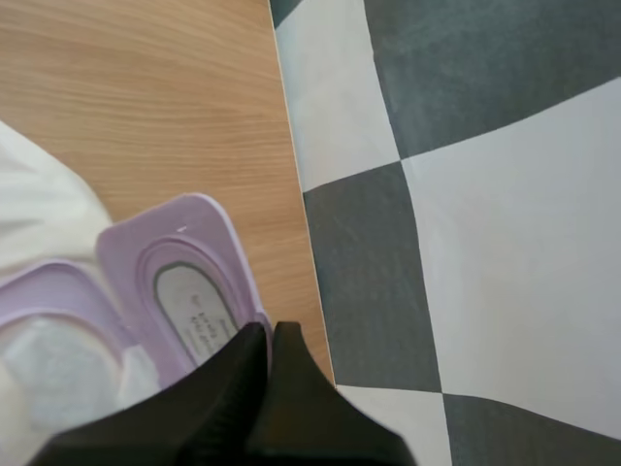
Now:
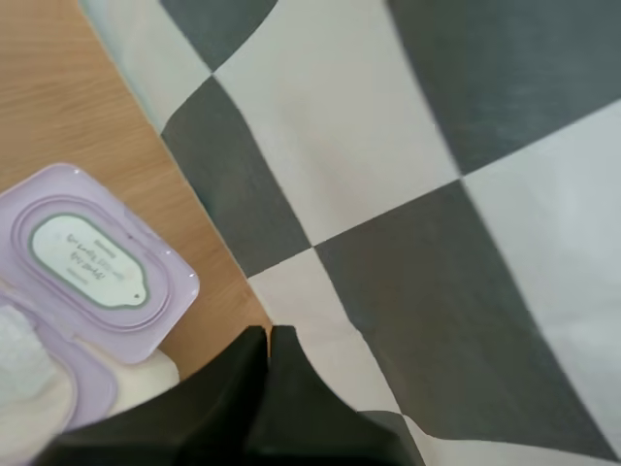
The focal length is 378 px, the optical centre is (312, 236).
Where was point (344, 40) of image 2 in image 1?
out of view
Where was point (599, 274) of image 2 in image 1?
out of view
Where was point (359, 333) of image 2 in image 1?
out of view
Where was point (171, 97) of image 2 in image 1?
[337, 162]
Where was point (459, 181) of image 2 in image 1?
out of view
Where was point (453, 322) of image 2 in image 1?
out of view
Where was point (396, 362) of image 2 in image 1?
out of view
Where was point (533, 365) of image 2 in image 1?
out of view
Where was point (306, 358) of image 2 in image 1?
on the gripper
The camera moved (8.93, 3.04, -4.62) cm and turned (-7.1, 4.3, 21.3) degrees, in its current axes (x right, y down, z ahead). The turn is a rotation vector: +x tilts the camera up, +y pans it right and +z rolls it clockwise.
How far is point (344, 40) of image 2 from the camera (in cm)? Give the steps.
In image 1: out of view, so can't triangulate
Depth by eye: about 19.8 cm
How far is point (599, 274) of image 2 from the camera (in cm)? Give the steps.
In image 1: out of view, so can't triangulate
Depth by eye: about 14.7 cm
